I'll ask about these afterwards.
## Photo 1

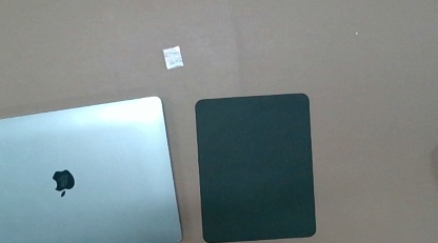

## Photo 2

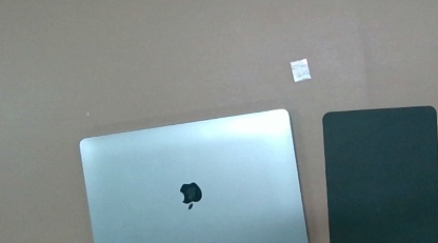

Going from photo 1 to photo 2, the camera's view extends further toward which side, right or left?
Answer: left
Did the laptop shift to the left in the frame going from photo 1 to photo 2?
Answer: no
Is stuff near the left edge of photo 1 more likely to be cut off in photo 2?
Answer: no
